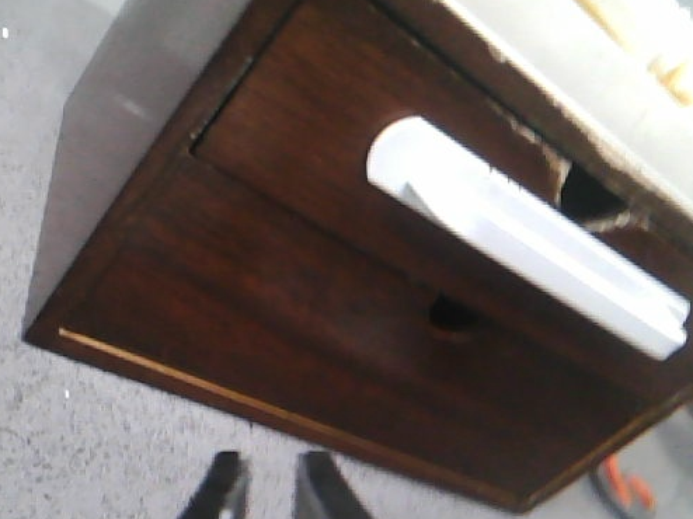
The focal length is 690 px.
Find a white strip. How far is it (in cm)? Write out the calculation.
Location: (529, 236)
Edges: (511, 269), (552, 207)
Size in pixels = √((552 − 511)² + (269 − 207)²) = 74 px
True size ≈ 3.1 cm
Depth = focal length × true size / size in pixels = 690 × 3.1 / 74 = 28.9 cm
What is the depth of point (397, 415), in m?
0.38
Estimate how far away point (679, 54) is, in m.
0.28
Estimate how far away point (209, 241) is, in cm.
29.4
